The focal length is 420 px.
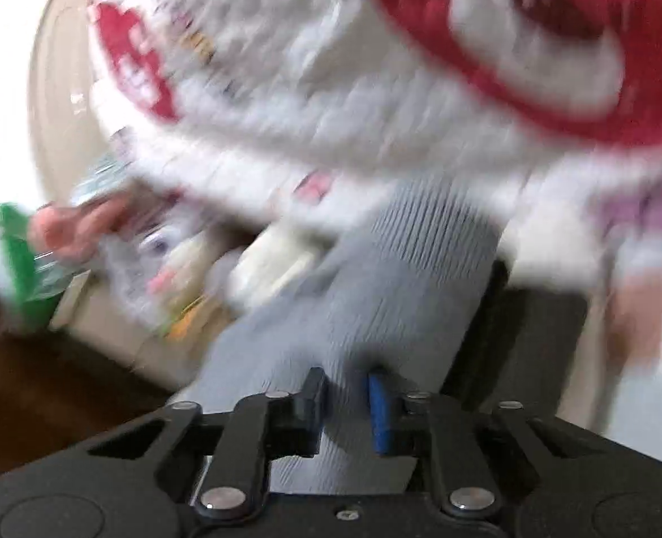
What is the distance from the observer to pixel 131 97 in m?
0.601

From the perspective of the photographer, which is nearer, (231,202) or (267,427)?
(267,427)

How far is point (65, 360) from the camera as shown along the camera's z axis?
0.553 metres

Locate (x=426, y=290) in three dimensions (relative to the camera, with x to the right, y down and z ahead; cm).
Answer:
(3.4, 0.8, 14.8)

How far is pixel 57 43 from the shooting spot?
831 mm

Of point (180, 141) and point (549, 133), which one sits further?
point (180, 141)

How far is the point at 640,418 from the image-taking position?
17.3 centimetres

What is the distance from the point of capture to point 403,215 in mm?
155

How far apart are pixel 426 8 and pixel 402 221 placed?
170 mm

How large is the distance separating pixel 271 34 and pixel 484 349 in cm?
30.6

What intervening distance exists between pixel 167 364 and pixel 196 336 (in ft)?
0.810

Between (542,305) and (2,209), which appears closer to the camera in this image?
(542,305)

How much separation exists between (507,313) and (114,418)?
519 millimetres

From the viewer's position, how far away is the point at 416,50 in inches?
10.55

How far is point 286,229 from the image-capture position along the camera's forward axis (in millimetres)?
503

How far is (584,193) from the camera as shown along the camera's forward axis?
0.275 meters

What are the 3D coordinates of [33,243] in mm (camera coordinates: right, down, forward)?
(-520, -47, 599)

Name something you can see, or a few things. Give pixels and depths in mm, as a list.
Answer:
- grey garment [392, 280]: 146 mm
